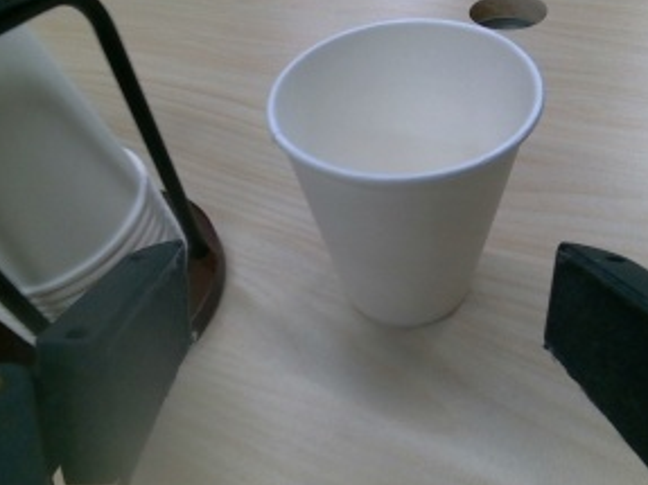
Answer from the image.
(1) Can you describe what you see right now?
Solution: A white paper cup stands on a light wood-grain table between two dark gripper fingers, with a stack of similar cups in a dark-framed holder on the left.
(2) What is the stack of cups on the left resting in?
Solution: A dark-framed holder
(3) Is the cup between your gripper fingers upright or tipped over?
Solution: It is standing upright with its open end facing up.
(4) The spot at pixel (x=152, y=298) or the loose cup at (x=405, y=161): which one is nearer the camera?
Solution: The spot at pixel (x=152, y=298).
